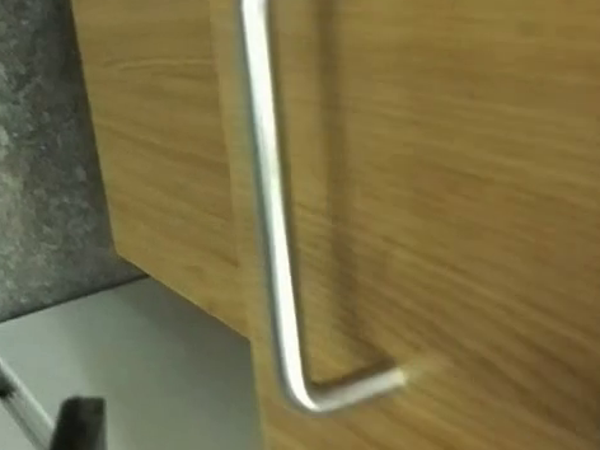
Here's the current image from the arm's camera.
Q: Which lies at the greater depth: the drawer located at (500, 205) or the spot at pixel (237, 399)?
A: The spot at pixel (237, 399)
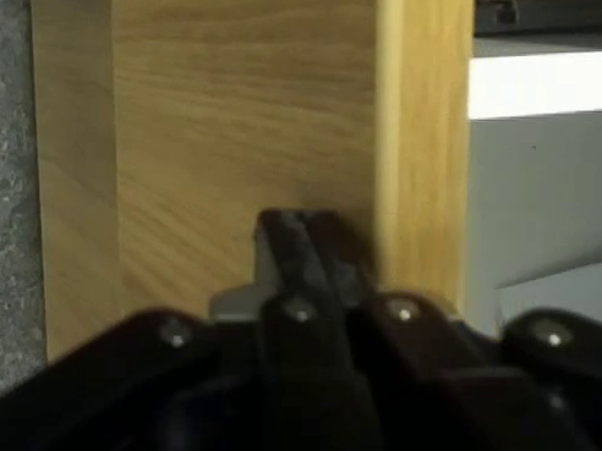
Q: Which lies at the greater depth: the spot at pixel (92, 271) or the drawer located at (246, 93)?
A: The spot at pixel (92, 271)
